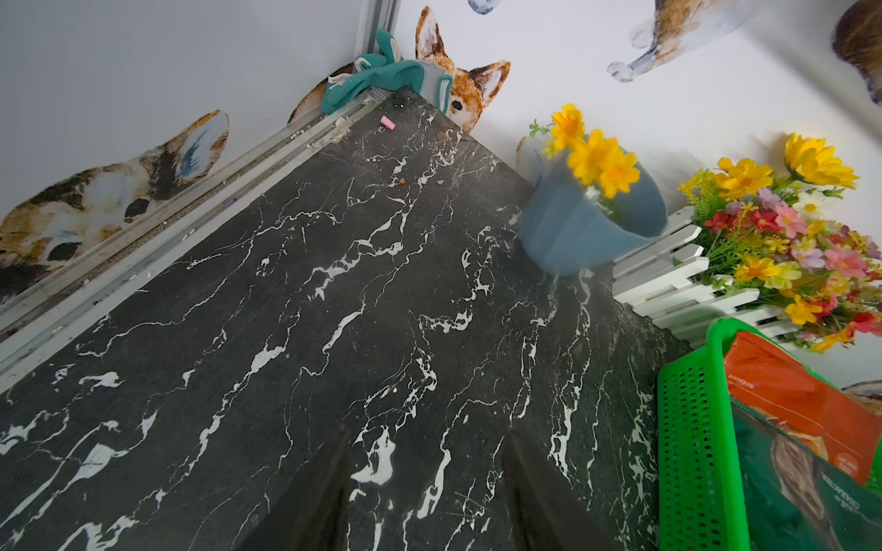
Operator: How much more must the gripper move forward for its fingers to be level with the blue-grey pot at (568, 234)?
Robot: 0.262 meters
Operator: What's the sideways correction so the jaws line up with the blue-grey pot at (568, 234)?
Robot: Right 0.152 meters
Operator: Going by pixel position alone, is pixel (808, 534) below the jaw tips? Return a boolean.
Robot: True
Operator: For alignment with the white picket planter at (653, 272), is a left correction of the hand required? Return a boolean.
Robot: False
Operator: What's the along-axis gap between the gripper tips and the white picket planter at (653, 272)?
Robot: 0.288 meters
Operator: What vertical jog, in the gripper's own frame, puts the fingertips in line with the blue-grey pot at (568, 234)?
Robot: Down 0.035 meters
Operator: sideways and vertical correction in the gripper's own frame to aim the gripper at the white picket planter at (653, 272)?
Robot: Right 0.285 meters; down 0.094 meters
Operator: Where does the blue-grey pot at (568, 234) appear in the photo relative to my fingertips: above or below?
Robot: Above
